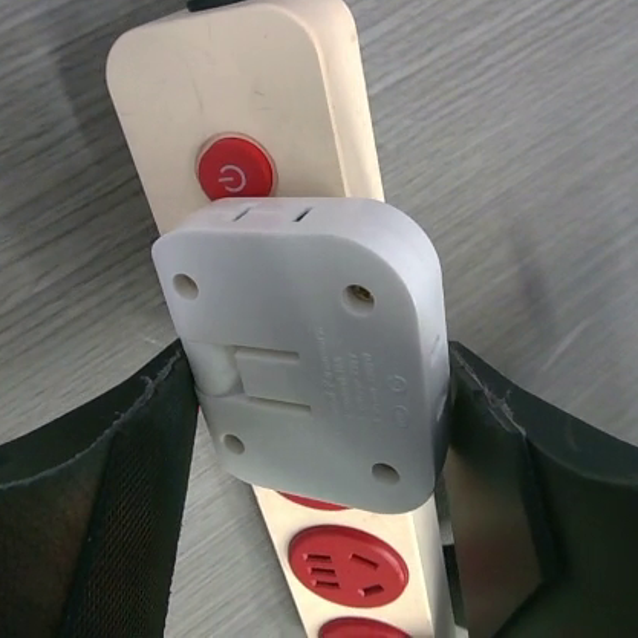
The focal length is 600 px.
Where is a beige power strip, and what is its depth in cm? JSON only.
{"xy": [240, 101], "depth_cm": 11.0}
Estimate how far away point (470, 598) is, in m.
0.105
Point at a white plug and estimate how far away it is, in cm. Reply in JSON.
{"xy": [306, 302], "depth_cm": 10.4}
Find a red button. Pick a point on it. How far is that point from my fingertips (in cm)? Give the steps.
Where the fingertips would meet: pixel (323, 348), depth ≈ 14.9 cm
Red button: pixel (234, 167), depth ≈ 11.5 cm
Forward = object depth - fingertip depth = 11.5 - 14.9 = -3.4 cm
Right of the fingertips ≈ -1.6 cm
Down from the fingertips ≈ -3.9 cm
Straight-line distance = sqrt(forward^2 + right^2 + down^2) = sqrt((-3.4)^2 + (-1.6)^2 + (-3.9)^2) = 5.4 cm
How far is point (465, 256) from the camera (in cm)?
20.8
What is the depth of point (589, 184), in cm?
22.4
